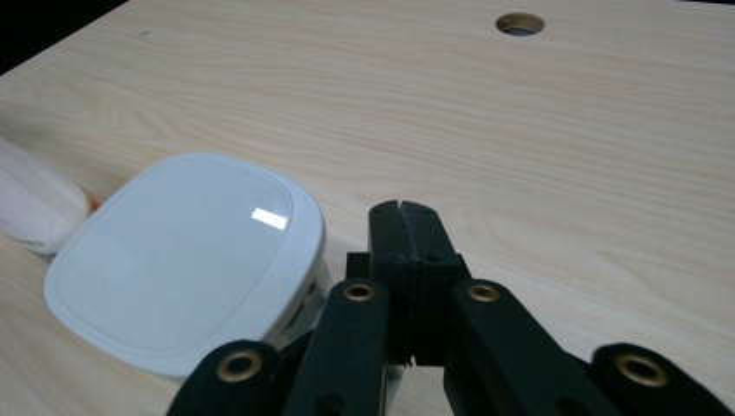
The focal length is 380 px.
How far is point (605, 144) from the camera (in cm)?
28.2
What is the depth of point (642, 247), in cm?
22.9
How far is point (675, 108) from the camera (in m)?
0.297
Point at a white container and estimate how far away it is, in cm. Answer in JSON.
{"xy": [188, 273], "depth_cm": 11.8}
